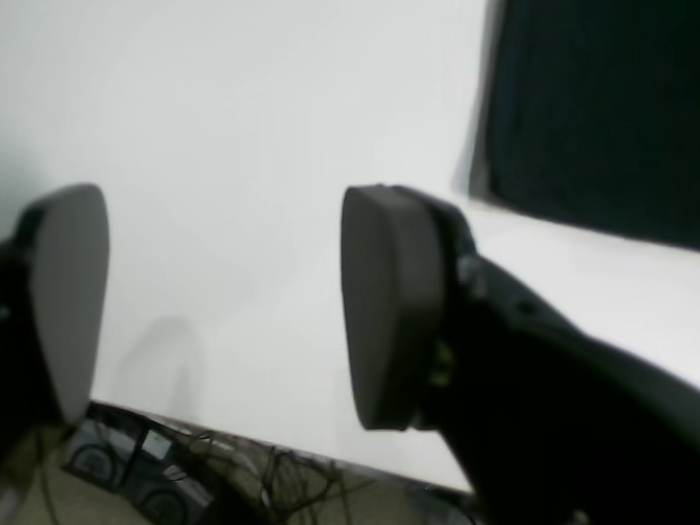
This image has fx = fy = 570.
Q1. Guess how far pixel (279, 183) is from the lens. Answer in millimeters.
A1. approx. 221 mm

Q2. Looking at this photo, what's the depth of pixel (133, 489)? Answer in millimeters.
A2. approx. 830 mm

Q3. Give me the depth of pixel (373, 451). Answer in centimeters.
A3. approx. 22.1 cm

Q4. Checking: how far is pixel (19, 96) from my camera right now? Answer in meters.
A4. approx. 0.203 m

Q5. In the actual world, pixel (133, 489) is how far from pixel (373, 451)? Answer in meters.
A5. approx. 0.747 m

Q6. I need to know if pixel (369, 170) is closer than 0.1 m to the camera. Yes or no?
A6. no

